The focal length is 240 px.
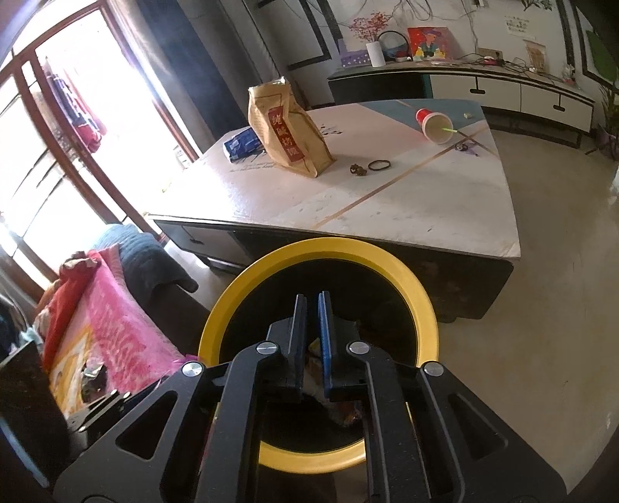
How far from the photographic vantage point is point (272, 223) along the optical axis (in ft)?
1.662

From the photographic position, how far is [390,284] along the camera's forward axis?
0.249 m

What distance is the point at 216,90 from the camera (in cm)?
148.8

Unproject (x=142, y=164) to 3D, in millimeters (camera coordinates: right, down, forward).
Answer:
(-1834, -905, 2042)

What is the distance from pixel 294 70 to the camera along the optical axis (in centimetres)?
175.1

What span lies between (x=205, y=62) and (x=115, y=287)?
1.815 meters

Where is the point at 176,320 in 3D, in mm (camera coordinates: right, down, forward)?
(-478, 263, 730)

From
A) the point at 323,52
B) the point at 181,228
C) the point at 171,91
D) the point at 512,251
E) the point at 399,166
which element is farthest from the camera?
the point at 323,52

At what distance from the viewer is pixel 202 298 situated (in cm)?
107.8

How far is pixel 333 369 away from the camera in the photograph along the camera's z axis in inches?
2.86

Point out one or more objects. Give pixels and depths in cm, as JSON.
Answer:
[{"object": "bench", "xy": [387, 209], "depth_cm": 41.3}, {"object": "paper bag", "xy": [288, 127], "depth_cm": 47.2}, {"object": "cup", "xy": [433, 122], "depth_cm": 45.3}]

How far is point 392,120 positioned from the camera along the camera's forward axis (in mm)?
636

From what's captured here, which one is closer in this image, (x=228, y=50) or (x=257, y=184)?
(x=257, y=184)

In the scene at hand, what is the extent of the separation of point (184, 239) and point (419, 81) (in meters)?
1.593

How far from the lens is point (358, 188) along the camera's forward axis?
47.8 cm

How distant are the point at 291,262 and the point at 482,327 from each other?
58.4 centimetres

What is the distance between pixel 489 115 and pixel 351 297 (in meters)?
1.584

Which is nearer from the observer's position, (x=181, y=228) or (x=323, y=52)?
(x=181, y=228)
